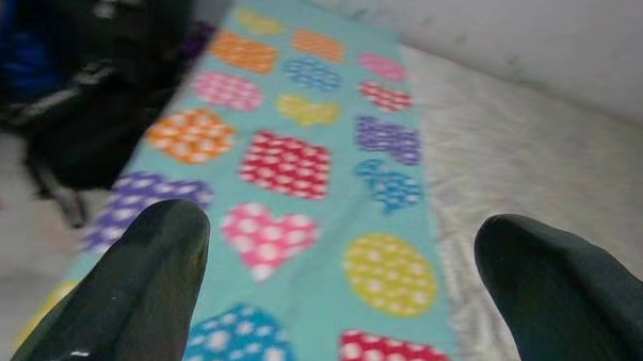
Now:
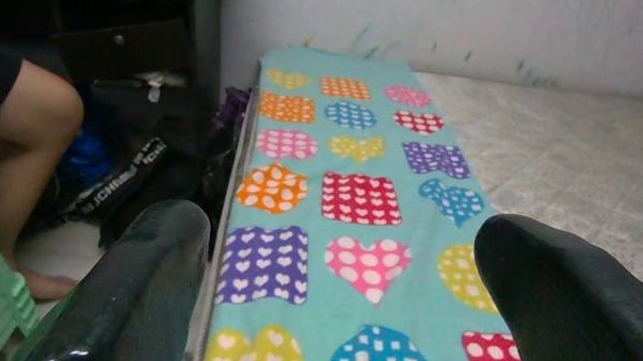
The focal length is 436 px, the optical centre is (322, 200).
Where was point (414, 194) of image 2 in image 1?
[349, 171]
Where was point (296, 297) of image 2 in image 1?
hidden
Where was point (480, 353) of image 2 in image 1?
[356, 355]
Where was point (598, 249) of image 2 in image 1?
on the gripper
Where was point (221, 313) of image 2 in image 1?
[77, 261]
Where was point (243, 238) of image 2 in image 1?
[137, 183]
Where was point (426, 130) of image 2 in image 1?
[389, 107]
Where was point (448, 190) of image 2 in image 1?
[388, 174]
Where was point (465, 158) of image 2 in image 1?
[421, 144]
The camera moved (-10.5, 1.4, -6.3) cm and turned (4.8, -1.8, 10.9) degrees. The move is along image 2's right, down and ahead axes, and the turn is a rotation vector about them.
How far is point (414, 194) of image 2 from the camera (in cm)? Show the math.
Same point in image 1: (349, 171)
Lens distortion: small
With the camera's turn undone = (349, 171) rotated by (-4.8, 1.8, -10.9) degrees = (360, 201)
Disparity in x = 360 - 414 = -54 px
Pixels from centre = 360 - 322 = 38 px
Depth = (focal length × move right - pixels from centre × move ahead) / disparity = (436 × (-10.5) - 38 × (-6.3)) / (-54) = (-4578 - (-239.4)) / (-54) = -4338.6 / (-54) = 80.3 cm
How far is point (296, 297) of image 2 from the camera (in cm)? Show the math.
Same point in image 1: hidden, so can't triangulate
Depth by eye ≈ 55.5 cm
